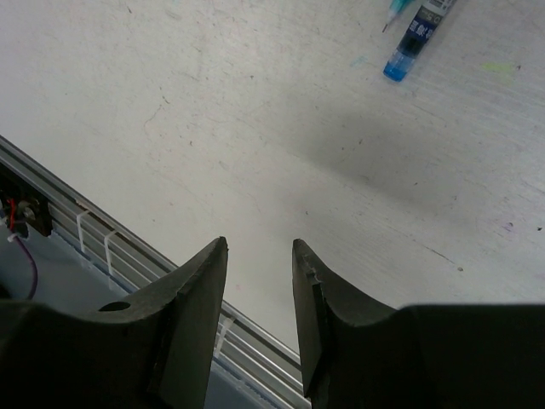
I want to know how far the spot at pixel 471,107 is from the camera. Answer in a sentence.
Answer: The camera is separated from the spot at pixel 471,107 by 14.0 cm.
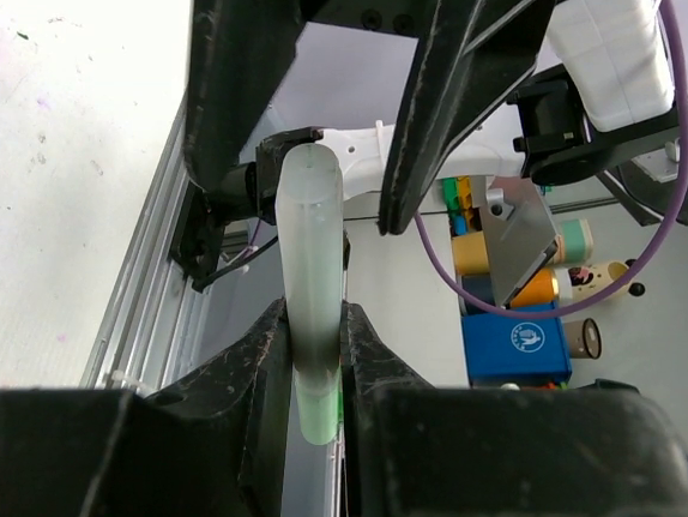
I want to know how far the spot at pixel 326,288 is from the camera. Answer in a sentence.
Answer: The camera is separated from the spot at pixel 326,288 by 11.2 cm.
